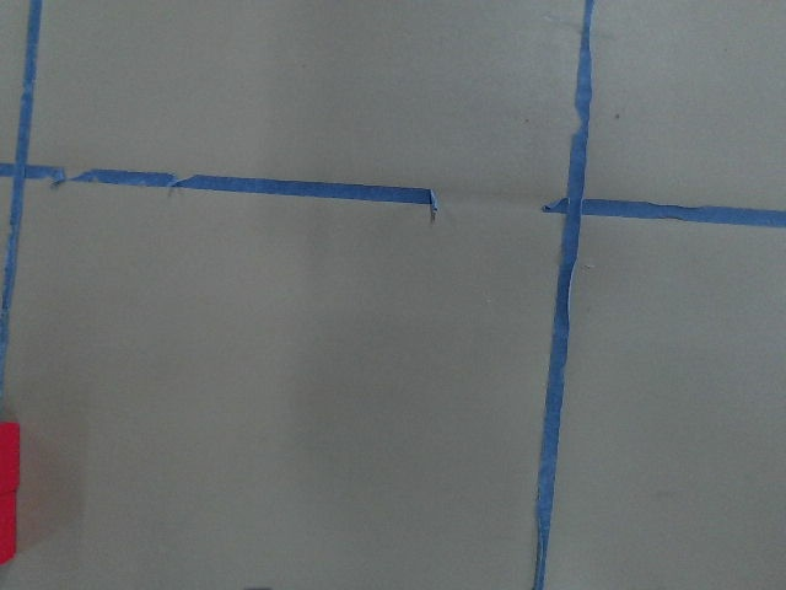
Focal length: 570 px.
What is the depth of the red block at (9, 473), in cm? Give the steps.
Real size ≈ 9.8 cm
Endpoints: (9, 423), (9, 558)
Apparent size = 558 - 423 = 135 px
Depth = focal length * real size / apparent size = 570 * 9.8 / 135 = 41.4 cm
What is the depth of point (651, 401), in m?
0.346
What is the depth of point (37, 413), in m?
0.411
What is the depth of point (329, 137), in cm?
38.2
